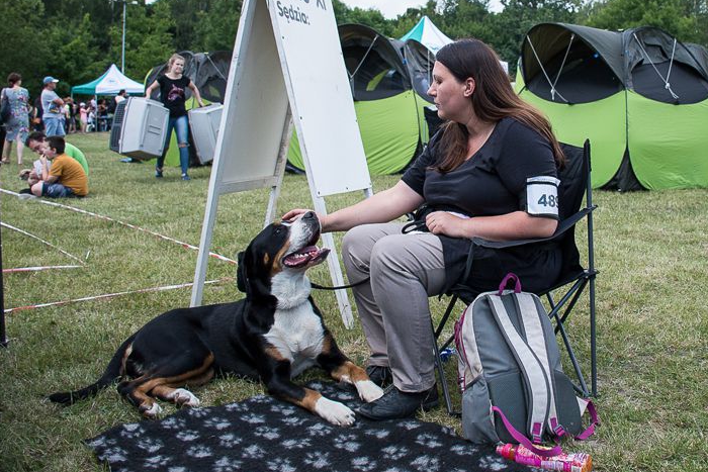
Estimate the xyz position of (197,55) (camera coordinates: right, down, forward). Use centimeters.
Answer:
(-316, -366, 1442)

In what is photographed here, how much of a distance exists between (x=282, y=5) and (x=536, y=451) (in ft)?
7.80

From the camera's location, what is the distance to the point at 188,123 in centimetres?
1162

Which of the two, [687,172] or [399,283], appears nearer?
[399,283]

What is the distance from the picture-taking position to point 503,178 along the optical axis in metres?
2.81

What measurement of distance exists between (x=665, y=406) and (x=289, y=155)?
9224 millimetres

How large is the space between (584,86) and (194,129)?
6.05m

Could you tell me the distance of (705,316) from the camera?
4.03m

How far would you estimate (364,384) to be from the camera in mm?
3071

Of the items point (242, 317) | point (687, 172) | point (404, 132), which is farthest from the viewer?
point (404, 132)

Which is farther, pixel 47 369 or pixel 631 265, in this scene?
pixel 631 265

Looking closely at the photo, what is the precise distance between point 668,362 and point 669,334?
1.44 feet

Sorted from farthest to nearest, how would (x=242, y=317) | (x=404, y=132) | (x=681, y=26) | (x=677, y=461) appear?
(x=681, y=26), (x=404, y=132), (x=242, y=317), (x=677, y=461)

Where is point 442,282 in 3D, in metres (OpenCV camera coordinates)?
(0.35, 0.18, 2.83)

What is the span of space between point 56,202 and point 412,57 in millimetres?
6364

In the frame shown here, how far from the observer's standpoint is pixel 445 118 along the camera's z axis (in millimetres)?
2999

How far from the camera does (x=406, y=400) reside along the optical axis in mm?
2829

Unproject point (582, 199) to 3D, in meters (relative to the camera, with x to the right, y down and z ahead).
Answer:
(0.94, -0.15, 2.97)

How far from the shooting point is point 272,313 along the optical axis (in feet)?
10.2

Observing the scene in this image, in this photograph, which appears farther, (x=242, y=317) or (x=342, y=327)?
(x=342, y=327)

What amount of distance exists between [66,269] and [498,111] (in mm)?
3816

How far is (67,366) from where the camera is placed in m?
3.42

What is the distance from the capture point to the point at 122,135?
1129 cm
